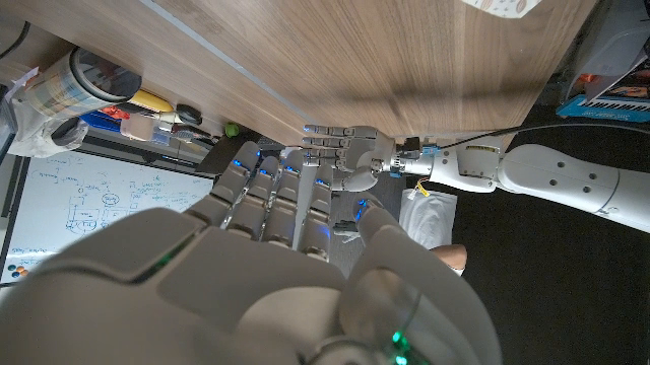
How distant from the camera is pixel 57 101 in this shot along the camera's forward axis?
56.5 centimetres

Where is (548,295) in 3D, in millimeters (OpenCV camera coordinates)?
(1374, 598, 1354)

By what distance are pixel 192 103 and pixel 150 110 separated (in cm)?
18.5

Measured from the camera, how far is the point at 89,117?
4.241 ft

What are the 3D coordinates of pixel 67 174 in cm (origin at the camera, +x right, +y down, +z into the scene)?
(-157.3, -7.6, 140.1)

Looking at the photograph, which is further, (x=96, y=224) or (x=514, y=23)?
(x=96, y=224)

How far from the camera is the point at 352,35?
30.2cm

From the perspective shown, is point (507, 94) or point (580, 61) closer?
point (507, 94)

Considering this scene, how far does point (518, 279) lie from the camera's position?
1416 mm

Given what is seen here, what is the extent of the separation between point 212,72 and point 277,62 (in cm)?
15.6

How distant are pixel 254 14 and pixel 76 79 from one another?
1.421 ft

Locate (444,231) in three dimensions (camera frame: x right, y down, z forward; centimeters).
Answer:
(65.7, 21.4, 119.3)

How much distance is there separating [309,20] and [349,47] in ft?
0.22

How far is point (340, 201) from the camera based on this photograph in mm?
2148

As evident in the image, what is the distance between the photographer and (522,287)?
1.41 metres

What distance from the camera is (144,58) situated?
17.04 inches

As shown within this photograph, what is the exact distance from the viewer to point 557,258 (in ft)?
4.47

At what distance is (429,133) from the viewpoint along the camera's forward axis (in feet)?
1.93

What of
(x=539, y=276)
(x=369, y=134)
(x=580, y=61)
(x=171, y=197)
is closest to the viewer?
(x=369, y=134)

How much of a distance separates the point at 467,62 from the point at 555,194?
0.703 feet

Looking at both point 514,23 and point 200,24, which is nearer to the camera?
point 514,23

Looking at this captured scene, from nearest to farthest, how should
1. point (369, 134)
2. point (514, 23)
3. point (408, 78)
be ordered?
point (514, 23) < point (408, 78) < point (369, 134)

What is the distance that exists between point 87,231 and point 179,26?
1.83 m
